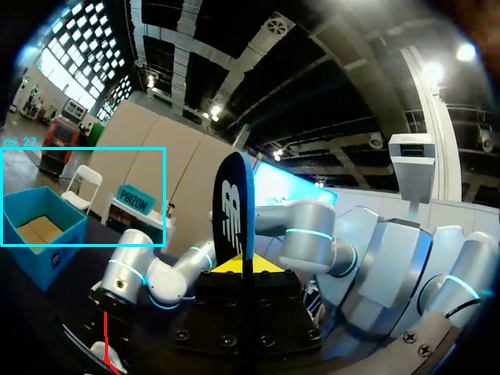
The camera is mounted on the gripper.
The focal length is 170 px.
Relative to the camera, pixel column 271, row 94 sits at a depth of 4.92 m.
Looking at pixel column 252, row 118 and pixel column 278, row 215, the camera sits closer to pixel column 278, row 215.
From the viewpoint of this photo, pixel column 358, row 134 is 4.46 m away.
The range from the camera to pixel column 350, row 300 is 0.36 m.
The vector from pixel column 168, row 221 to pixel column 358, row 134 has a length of 5.86 m.
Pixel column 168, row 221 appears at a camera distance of 1.65 m.
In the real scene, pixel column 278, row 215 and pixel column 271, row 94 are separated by 5.65 m, point to point.
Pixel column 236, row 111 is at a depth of 6.38 m.
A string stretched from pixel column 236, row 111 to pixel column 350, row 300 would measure 7.12 m.
